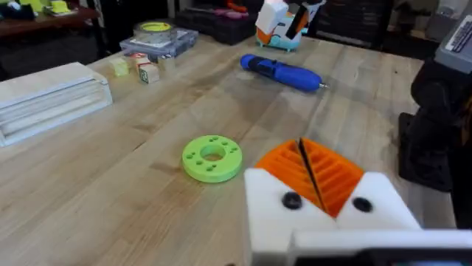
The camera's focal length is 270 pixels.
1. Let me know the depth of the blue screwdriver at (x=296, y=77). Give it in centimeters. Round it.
roughly 59 centimetres
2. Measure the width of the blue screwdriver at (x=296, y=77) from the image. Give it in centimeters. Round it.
roughly 4 centimetres
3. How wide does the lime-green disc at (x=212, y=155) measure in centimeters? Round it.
roughly 9 centimetres
